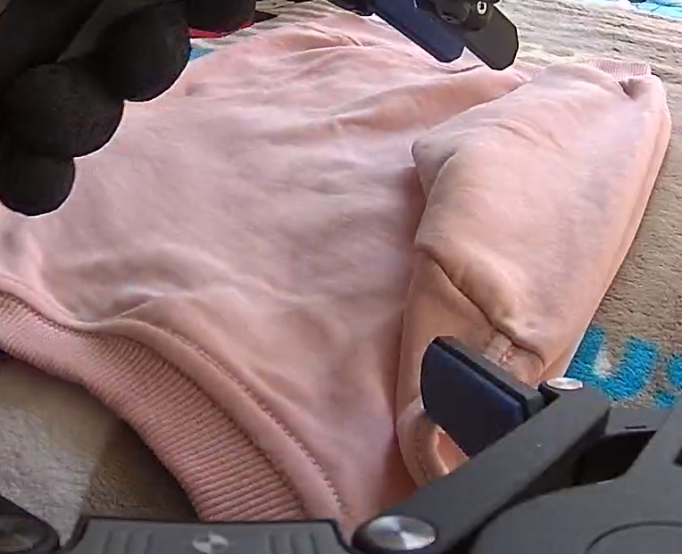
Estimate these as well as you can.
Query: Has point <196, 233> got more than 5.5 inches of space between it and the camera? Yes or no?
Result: yes
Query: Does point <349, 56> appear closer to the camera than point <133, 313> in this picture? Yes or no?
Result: no
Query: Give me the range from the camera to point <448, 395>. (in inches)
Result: It's about 4.7 inches away.
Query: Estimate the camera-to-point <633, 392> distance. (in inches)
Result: It's roughly 7.0 inches from the lens.
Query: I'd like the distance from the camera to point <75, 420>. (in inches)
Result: It's roughly 6.6 inches from the lens.
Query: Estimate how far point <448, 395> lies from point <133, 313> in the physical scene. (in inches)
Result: Straight line: 4.2 inches.
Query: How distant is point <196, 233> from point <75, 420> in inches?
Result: Best guess: 3.5 inches.
